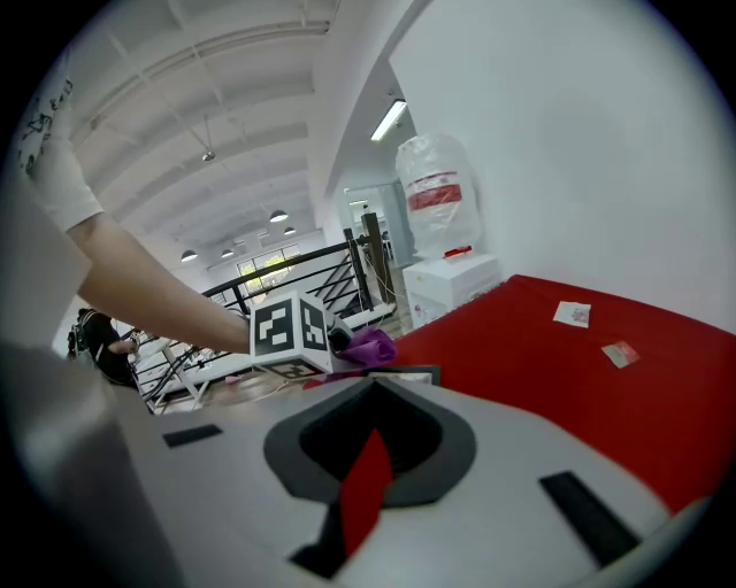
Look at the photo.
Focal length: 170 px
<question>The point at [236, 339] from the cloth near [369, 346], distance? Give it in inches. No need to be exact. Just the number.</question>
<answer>8</answer>
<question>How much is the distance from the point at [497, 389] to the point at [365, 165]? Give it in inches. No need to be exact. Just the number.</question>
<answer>187</answer>
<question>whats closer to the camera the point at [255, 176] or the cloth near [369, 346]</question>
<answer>cloth near [369, 346]</answer>
